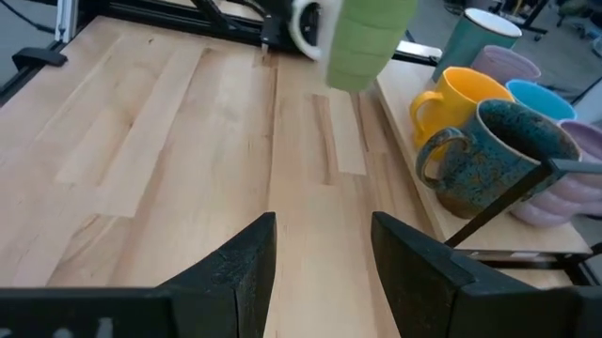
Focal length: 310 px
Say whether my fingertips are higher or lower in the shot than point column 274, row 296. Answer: higher
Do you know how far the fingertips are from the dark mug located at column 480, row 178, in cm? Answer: 24.9
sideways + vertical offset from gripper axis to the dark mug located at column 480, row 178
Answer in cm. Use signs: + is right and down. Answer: 16.6, 5.5
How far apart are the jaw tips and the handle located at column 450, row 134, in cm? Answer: 22.2
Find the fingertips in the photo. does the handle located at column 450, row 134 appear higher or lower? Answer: higher
